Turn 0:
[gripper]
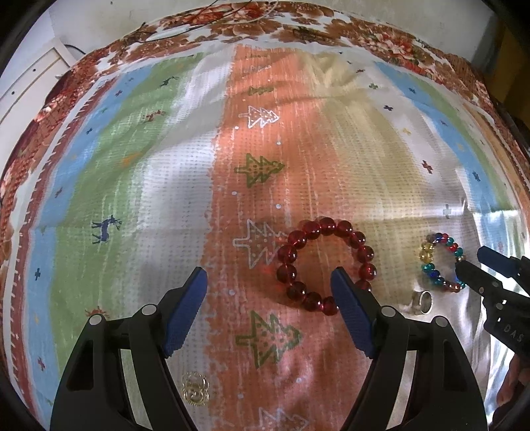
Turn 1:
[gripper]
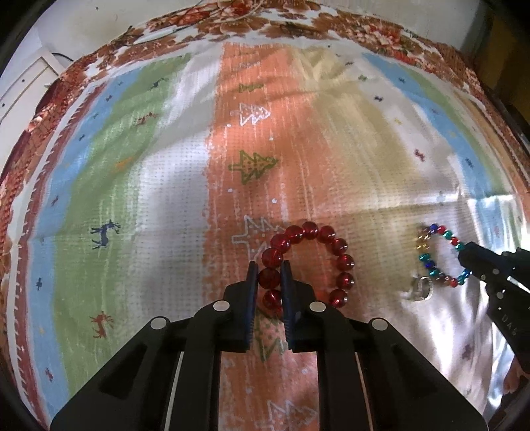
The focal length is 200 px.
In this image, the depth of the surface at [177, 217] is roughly 15.0 cm.
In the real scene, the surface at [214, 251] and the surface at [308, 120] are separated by 16.5 cm, point to point.
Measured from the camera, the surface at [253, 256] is 14.1 cm away.
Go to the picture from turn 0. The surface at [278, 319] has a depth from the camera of 12.1 cm.
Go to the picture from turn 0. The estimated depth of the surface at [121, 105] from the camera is 22.9 cm.
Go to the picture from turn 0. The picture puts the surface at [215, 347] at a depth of 10.9 cm.
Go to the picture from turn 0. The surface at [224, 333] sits 11.4 cm from the camera.
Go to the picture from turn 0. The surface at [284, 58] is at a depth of 27.4 cm.
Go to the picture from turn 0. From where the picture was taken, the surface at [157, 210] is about 15.1 cm away.
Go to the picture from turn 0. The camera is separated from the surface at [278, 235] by 14.7 cm.
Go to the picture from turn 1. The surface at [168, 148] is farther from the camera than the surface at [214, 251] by 3.6 cm.
